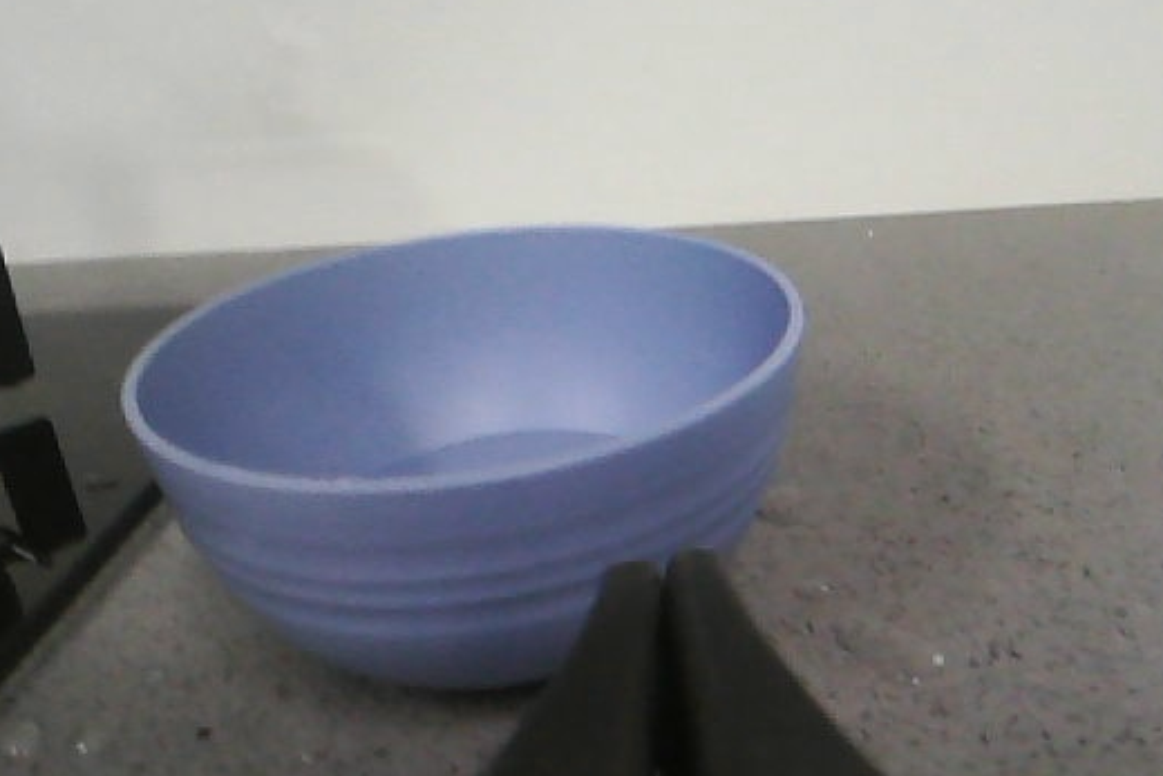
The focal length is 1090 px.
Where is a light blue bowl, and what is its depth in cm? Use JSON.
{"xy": [414, 441], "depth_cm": 31.7}
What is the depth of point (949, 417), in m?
0.351
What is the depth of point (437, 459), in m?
0.315
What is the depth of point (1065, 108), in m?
0.566
